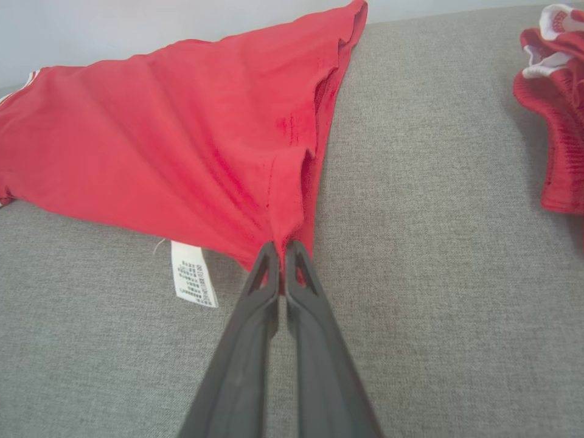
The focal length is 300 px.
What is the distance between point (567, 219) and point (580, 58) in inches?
3.19

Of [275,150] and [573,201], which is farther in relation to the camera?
[275,150]

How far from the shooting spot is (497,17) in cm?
26.9

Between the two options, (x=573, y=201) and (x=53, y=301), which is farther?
(x=53, y=301)

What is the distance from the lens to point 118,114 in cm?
25.6

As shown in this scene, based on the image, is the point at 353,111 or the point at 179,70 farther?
the point at 179,70

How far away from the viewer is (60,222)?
21.0 centimetres

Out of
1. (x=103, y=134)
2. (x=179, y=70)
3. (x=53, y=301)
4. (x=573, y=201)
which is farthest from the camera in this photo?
(x=179, y=70)

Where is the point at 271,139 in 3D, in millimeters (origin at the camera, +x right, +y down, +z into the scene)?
(-14, -55, 207)

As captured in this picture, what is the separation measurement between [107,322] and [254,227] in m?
0.102

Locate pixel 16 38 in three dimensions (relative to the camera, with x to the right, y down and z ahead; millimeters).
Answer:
(-449, -295, 476)

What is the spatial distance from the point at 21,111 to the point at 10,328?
0.236 metres

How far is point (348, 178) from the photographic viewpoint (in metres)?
0.188

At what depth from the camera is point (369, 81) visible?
0.237 metres

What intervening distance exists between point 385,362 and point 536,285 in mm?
83

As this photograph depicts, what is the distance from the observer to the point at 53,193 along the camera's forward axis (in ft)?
0.720

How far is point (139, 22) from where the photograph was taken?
0.451 m

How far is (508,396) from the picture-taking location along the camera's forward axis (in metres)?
0.119

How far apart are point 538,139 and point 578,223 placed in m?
0.061

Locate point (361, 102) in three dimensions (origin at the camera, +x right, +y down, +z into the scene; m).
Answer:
(0.051, -0.086, 0.223)

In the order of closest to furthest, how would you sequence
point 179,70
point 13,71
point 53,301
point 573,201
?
1. point 573,201
2. point 53,301
3. point 179,70
4. point 13,71

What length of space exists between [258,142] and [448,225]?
0.421 ft

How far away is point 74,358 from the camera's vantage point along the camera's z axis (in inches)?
6.24
